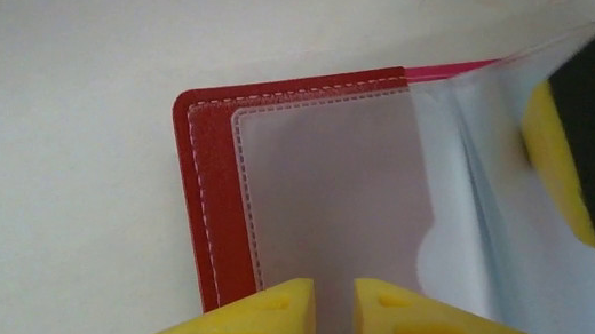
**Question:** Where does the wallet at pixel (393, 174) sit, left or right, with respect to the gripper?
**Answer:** It's right for the wallet at pixel (393, 174).

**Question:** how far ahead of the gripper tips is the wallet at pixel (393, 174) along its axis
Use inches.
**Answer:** 1.3 in in the pointing direction.

